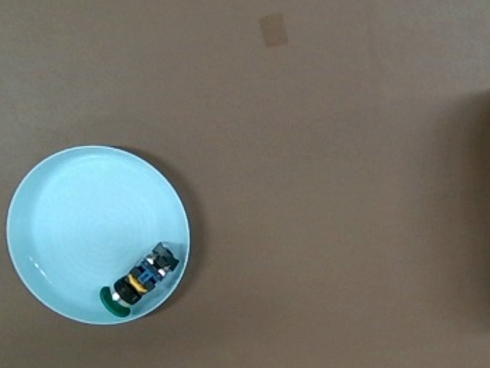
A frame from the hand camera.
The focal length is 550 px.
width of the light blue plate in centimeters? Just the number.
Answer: 18.4
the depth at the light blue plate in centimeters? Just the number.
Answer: 56.1
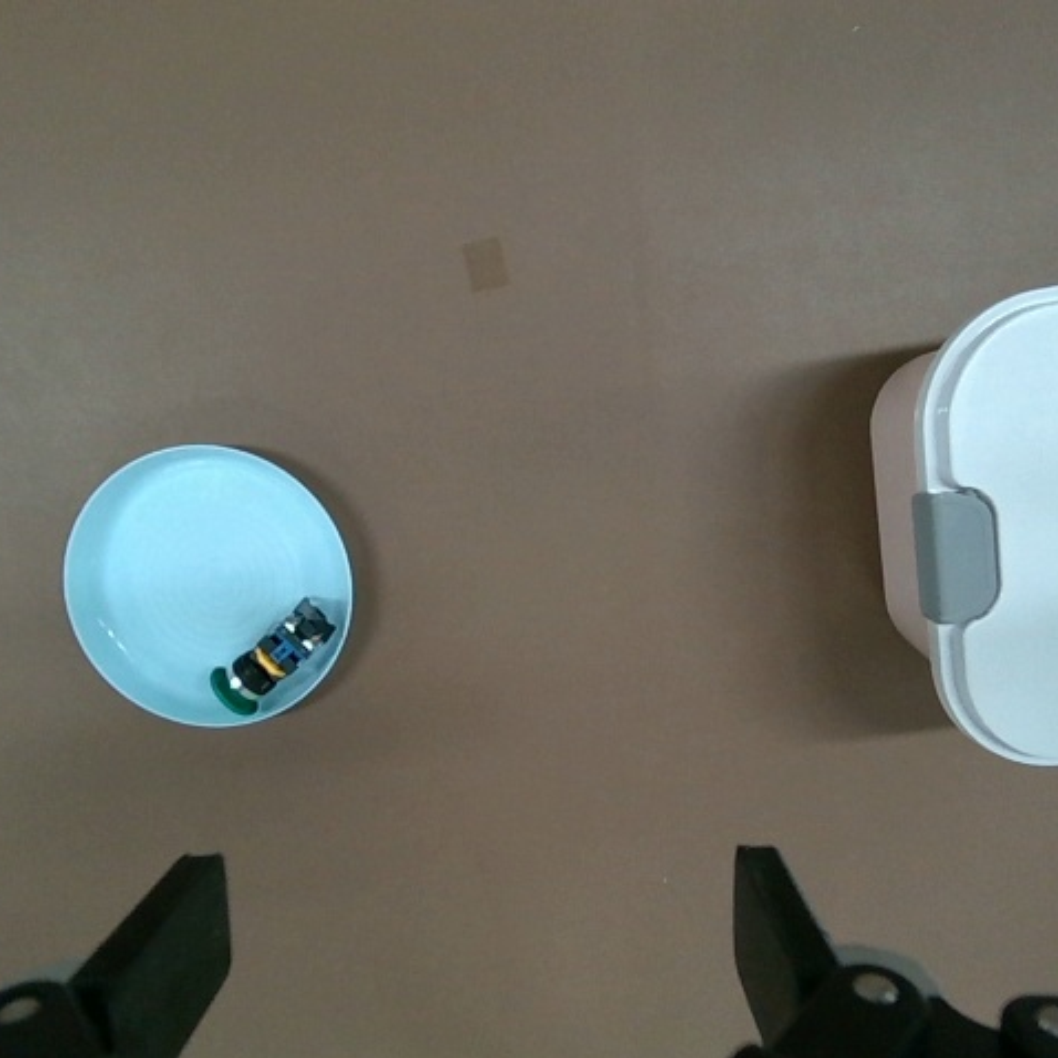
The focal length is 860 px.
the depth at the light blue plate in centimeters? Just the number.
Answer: 56.1
